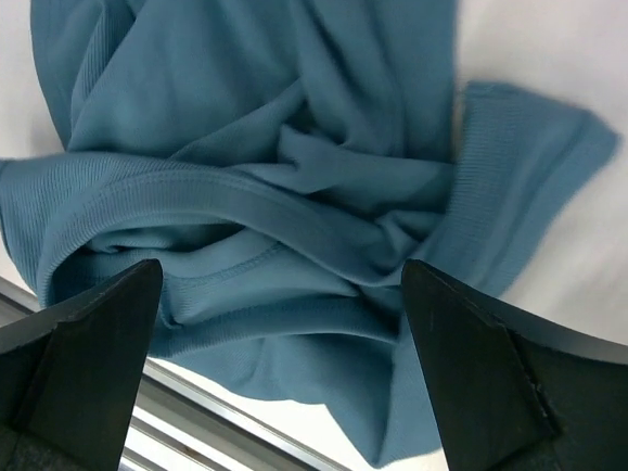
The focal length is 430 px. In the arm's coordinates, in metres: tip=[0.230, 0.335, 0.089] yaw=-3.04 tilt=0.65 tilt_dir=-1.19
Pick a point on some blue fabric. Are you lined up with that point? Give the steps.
Blue fabric: at (251, 102)
Going straight down, the gripper lands at: (297, 240)
Offset right in the picture ≈ -0.026 m
Offset up in the picture ≈ 0.058 m
Picture right, in the arm's axes = (cos(yaw), sin(yaw)) = (cos(-3.04), sin(-3.04)) = (-0.995, -0.101)
Picture up, in the arm's axes = (-sin(yaw), cos(yaw)) = (0.101, -0.995)
Move = offset right · picture right + offset up · picture up = -0.026 · (-0.995, -0.101) + 0.058 · (0.101, -0.995) = (0.032, -0.055) m
Target = tip + move = (0.230, 0.335) + (0.032, -0.055) = (0.262, 0.280) m
Distance to move = √(0.032² + (-0.055)²) = 0.064 m
Lined up (within 0.02 m)? 0.064 ≥ 0.02, so no
